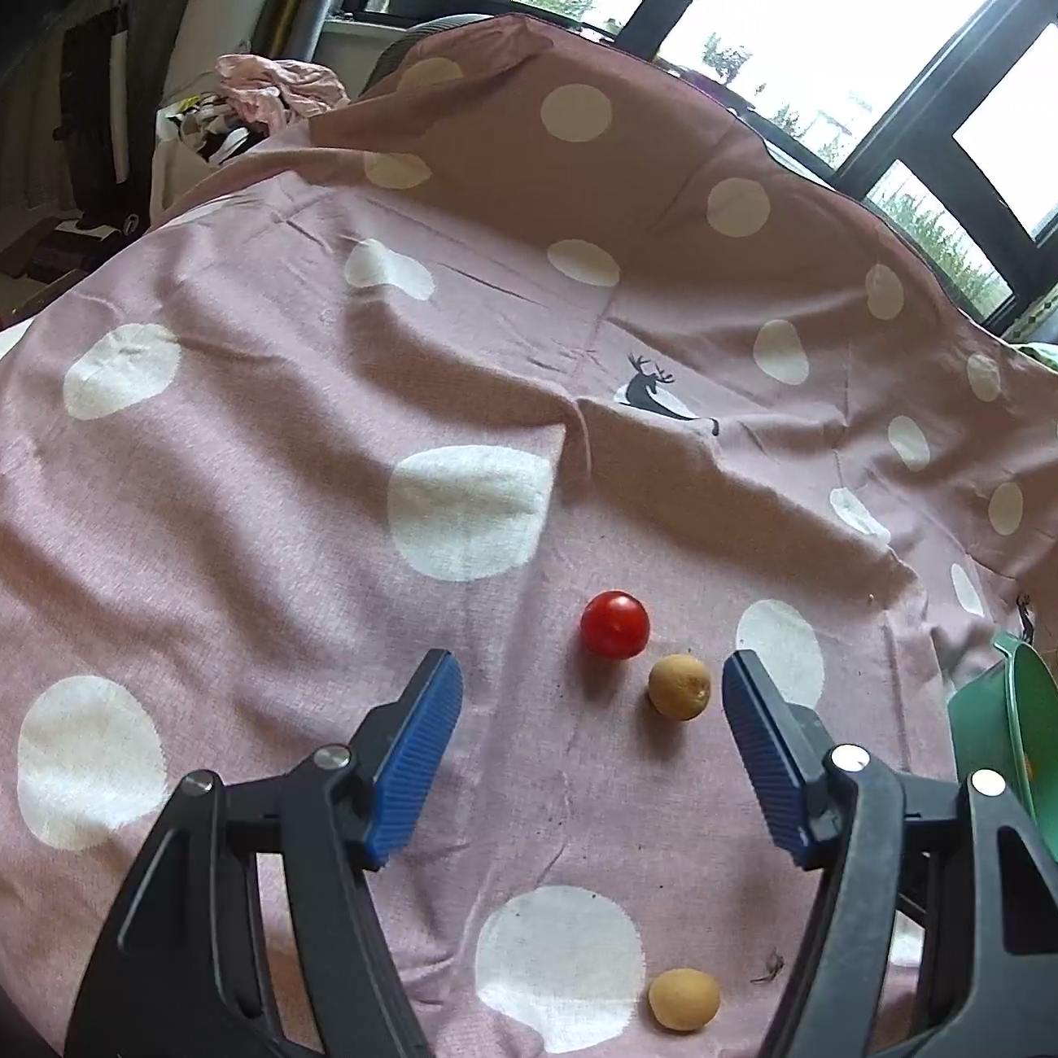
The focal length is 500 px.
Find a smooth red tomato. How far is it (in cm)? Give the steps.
Position in the image: (614, 622)
Edge pixels: (582, 616), (650, 633)
Span in the image = sqrt((650 - 582)**2 + (633 - 616)**2) = 70 px
Real span ~ 2.8 cm
Distance from the camera = focal length * real span / span in the image = 500 * 2.8 / 70 = 20.0 cm
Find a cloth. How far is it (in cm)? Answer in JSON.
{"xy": [514, 336], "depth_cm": 29.3}
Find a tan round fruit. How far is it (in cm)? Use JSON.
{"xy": [677, 681], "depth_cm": 19.1}
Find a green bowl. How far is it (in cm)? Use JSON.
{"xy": [1007, 736], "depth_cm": 20.0}
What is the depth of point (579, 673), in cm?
19.7
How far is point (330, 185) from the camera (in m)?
0.29
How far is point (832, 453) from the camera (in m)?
0.41
